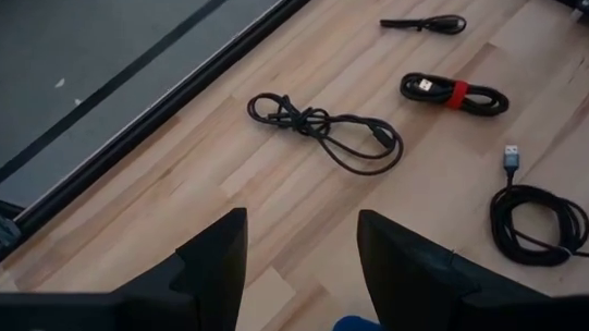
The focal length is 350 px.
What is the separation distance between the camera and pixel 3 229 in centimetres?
40.9

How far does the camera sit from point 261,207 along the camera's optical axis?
1.419 ft

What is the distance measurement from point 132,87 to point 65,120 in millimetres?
330

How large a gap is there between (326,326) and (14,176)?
1629 millimetres

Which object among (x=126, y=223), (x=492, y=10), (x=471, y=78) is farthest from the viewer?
(x=492, y=10)

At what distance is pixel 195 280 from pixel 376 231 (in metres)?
0.048

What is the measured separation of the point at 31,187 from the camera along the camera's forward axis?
1409 mm

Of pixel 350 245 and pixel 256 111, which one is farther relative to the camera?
pixel 256 111

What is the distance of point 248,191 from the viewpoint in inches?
17.41

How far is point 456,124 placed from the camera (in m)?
0.455

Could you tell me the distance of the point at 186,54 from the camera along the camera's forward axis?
1626 millimetres

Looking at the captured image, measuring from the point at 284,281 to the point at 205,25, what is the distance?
1582mm

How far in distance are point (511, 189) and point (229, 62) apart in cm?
40.1

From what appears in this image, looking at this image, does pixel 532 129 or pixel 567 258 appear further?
pixel 532 129

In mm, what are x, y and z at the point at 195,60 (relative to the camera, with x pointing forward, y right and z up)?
(1608, -460, 486)

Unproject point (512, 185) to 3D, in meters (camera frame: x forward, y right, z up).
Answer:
(0.409, 0.245, -0.023)

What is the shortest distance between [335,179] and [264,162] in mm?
94

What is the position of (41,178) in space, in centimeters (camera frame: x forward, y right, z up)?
(142.1, -106.8, -5.3)

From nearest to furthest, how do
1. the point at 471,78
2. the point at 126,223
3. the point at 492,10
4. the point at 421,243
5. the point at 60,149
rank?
the point at 421,243
the point at 126,223
the point at 471,78
the point at 492,10
the point at 60,149

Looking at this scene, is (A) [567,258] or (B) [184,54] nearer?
(A) [567,258]

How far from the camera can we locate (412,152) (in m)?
0.445

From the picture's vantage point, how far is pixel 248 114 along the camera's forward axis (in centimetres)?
48.7

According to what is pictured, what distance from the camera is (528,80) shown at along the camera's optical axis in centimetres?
47.3
